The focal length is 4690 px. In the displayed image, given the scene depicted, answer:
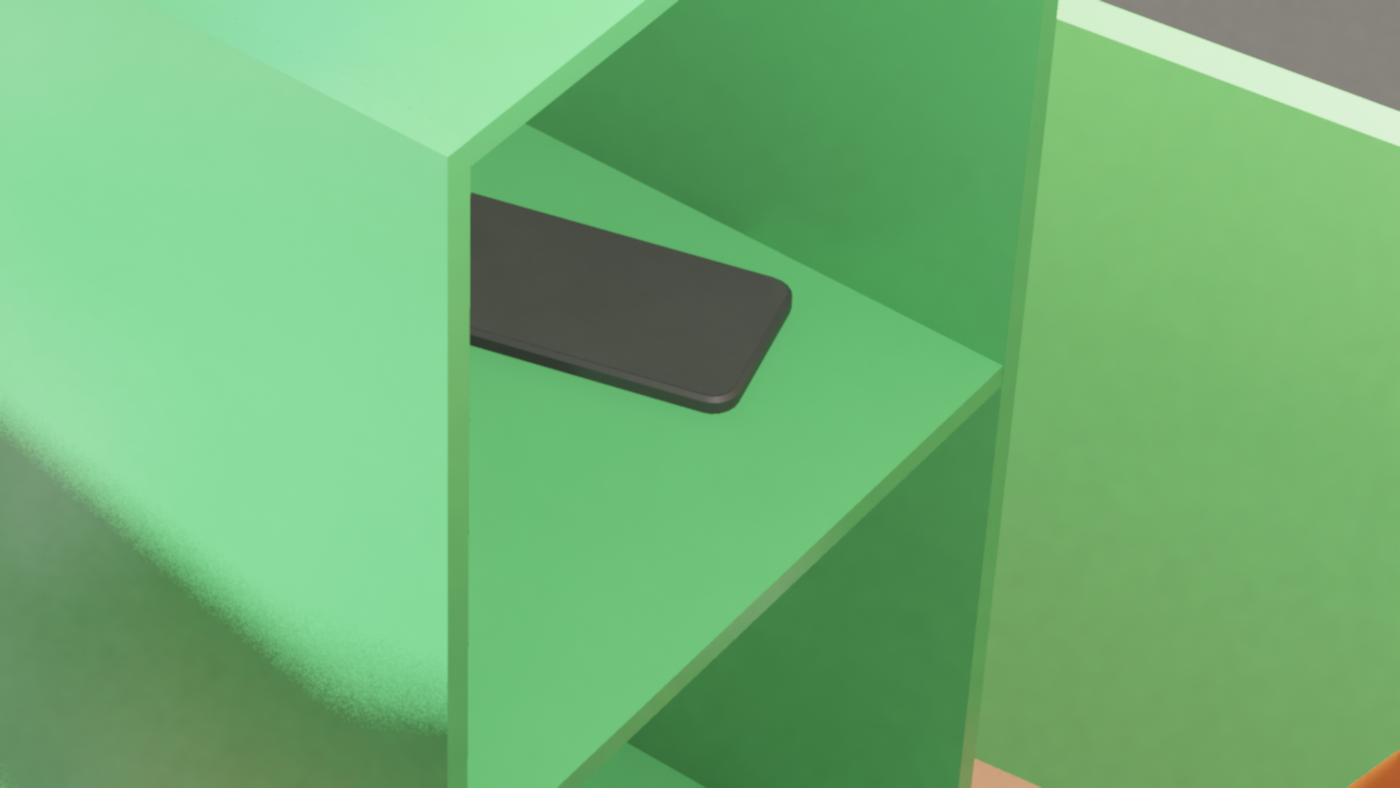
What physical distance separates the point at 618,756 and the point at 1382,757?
407mm

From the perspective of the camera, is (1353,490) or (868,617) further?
(1353,490)

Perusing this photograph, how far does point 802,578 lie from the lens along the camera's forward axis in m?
1.736

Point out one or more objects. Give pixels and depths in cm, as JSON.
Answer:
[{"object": "phone", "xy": [618, 307], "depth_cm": 160.7}]

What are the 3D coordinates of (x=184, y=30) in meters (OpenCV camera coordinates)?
(-0.139, -0.098, 1.264)

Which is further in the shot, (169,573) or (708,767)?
(708,767)

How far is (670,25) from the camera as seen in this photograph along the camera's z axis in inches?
63.54

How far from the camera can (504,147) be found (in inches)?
66.17

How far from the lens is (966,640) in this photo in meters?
1.697

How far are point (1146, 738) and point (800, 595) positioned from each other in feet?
1.498

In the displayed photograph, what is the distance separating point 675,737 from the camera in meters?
1.841

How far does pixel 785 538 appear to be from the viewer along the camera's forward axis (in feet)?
5.047

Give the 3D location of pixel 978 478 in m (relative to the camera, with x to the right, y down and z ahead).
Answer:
(0.098, 0.030, 1.644)

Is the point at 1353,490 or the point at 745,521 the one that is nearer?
the point at 745,521

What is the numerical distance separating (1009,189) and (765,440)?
0.385ft

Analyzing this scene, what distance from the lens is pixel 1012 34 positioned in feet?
4.969

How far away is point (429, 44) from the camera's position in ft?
4.133

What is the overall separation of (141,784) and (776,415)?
9.86 inches
